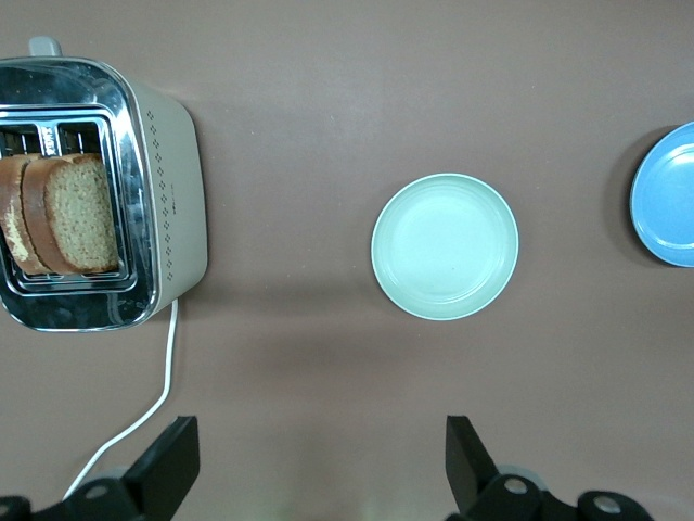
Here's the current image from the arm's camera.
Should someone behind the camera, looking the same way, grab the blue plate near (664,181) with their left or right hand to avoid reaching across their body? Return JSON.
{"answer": "right"}

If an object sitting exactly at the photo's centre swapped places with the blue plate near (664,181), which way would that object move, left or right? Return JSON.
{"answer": "right"}

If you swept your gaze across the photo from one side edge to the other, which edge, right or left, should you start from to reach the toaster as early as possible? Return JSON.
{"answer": "left"}

